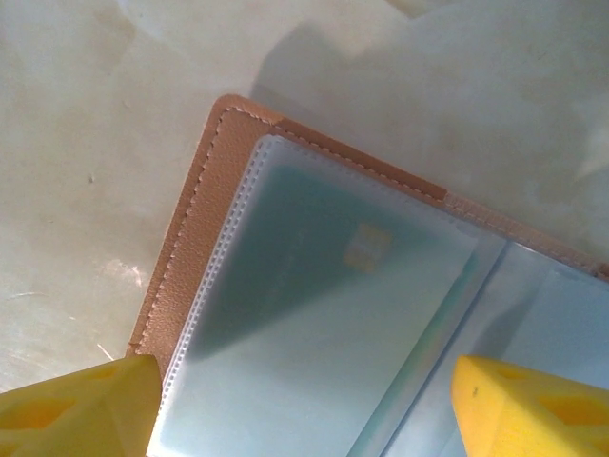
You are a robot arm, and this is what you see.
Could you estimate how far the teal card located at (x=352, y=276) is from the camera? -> ~9.3 centimetres
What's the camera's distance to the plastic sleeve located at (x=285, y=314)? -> ~9.6 centimetres
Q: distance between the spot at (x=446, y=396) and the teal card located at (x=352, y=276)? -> ~4.5 centimetres
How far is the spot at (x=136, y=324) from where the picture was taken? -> ~10.4 centimetres
